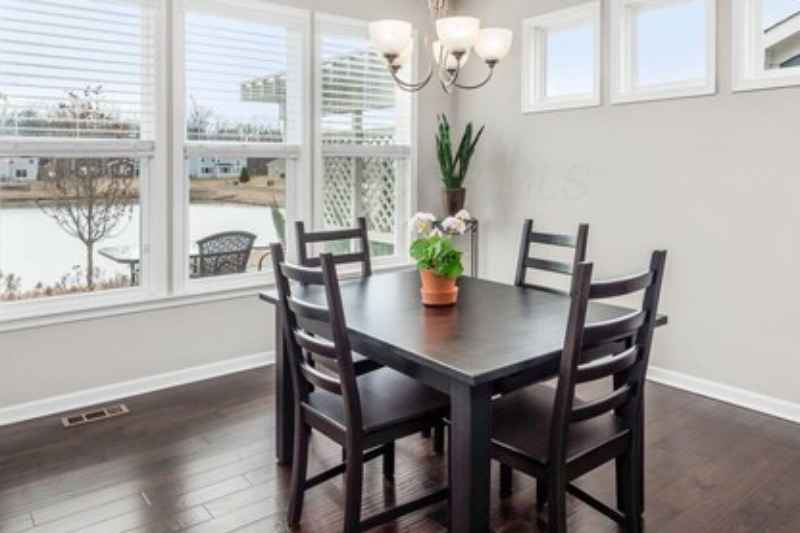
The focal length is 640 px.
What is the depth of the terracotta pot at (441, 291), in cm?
259.2
